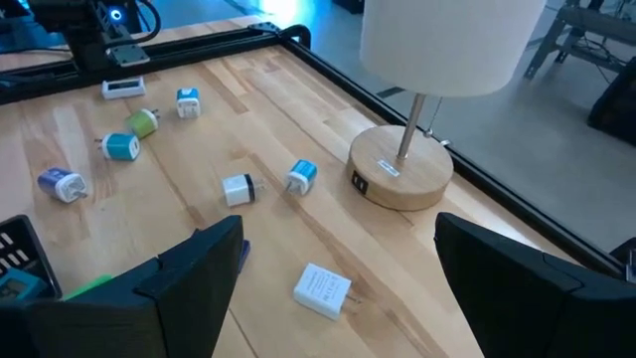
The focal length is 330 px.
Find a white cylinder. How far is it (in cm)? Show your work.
Pixel: (444, 45)
Edges: (361, 48), (524, 48)
Span in pixels = 524 - 361 = 163 px
True span ≈ 14.2 cm
Depth = focal length · true span / span in pixels = 330 · 14.2 / 163 = 28.7 cm
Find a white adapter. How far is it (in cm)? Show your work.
Pixel: (321, 288)
Edges: (299, 281), (343, 300)
Span in pixels = √((343 - 299)² + (300 - 281)²) = 48 px
True span ≈ 4.5 cm
Depth = focal length · true span / span in pixels = 330 · 4.5 / 48 = 30.9 cm
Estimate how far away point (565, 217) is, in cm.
166.5
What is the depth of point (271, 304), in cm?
31.6
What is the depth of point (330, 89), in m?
0.613
